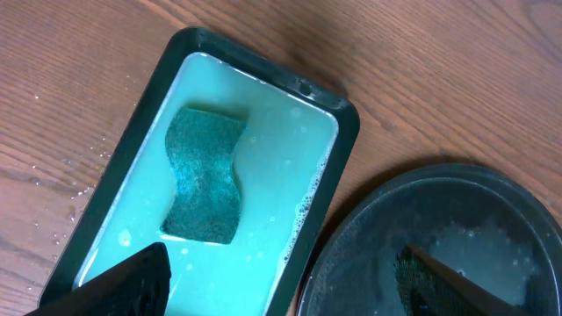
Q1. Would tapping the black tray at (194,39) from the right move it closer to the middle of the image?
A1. no

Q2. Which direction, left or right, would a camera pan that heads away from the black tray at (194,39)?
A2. right

